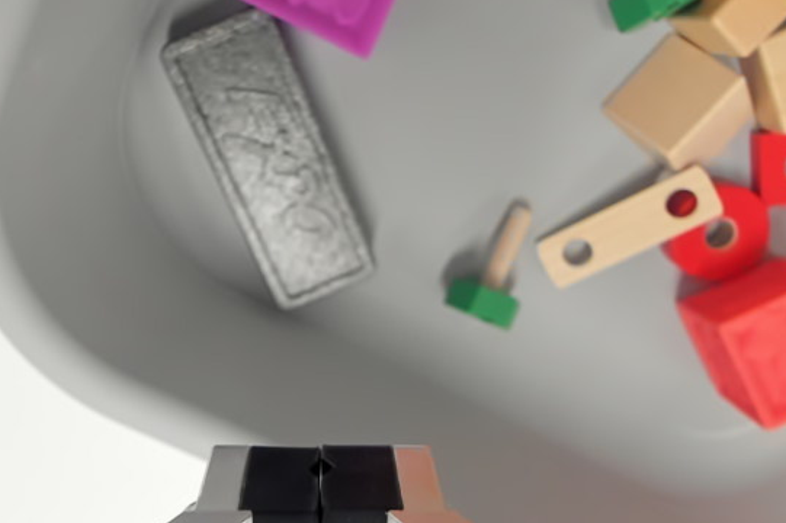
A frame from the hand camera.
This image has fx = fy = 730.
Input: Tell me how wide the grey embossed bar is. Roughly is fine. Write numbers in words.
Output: two inches
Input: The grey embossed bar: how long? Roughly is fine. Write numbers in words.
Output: five inches
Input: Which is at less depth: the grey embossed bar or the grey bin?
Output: the grey bin
